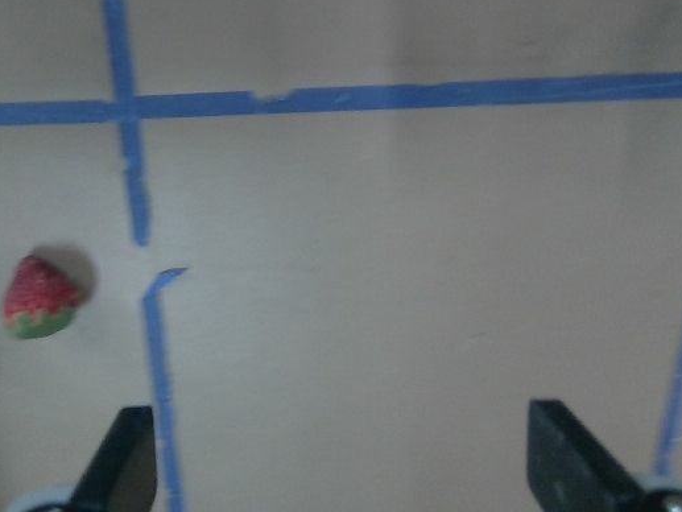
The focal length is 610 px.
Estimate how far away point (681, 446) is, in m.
0.28
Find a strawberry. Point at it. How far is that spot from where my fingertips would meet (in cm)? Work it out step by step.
Where the fingertips would meet: pixel (337, 417), depth ≈ 16.0 cm
Strawberry: pixel (41, 301), depth ≈ 26.4 cm
Forward = object depth - fingertip depth = 26.4 - 16.0 = 10.4 cm
Right of the fingertips ≈ -12.0 cm
Down from the fingertips ≈ -1.3 cm
Distance = √(forward² + right² + down²) = √(10.4² + (-12.0)² + (-1.3)²) = 15.9 cm
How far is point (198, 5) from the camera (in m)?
0.24
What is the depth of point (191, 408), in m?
0.31
